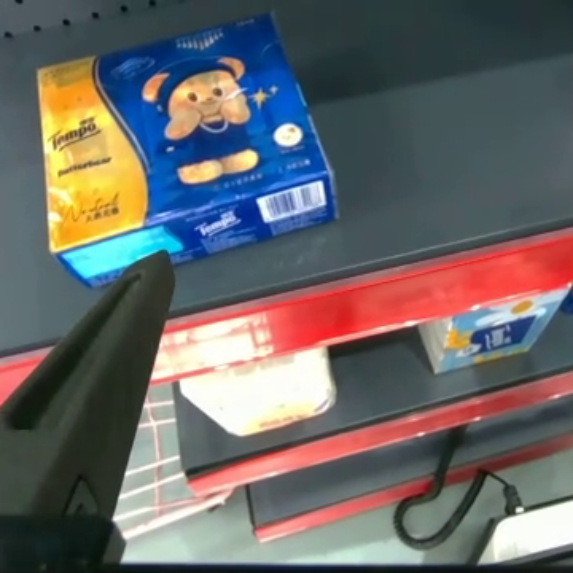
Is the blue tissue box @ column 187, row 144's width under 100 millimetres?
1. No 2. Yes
1

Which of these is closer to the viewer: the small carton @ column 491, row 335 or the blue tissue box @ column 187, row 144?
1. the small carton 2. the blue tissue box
2

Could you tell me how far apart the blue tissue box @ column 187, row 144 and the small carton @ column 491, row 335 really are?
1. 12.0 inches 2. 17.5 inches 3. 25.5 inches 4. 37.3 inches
2

